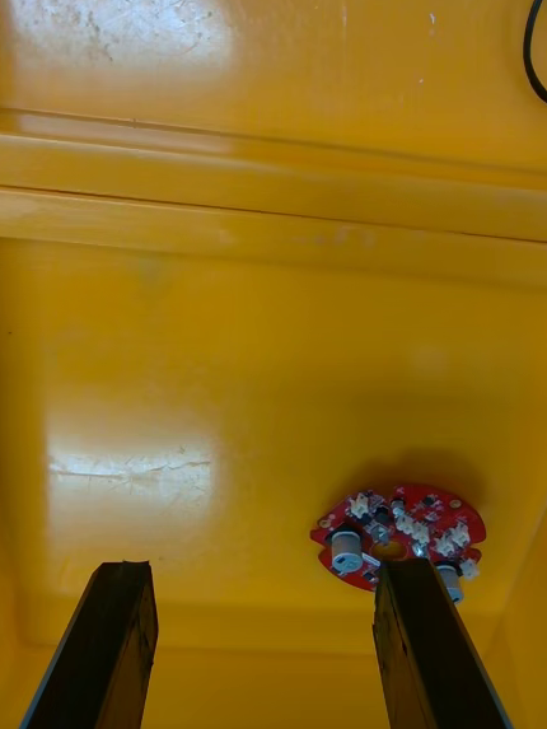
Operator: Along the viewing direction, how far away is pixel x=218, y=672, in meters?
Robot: Roughly 0.320 m
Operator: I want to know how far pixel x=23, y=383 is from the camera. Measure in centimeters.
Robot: Roughly 24.1 cm
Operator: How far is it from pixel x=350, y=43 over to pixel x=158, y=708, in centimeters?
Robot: Roughly 35.9 cm
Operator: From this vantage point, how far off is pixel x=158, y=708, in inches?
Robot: Roughly 11.8 in
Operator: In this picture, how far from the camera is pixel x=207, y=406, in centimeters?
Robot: Roughly 25.0 cm
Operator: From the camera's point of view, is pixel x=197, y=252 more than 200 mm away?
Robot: No
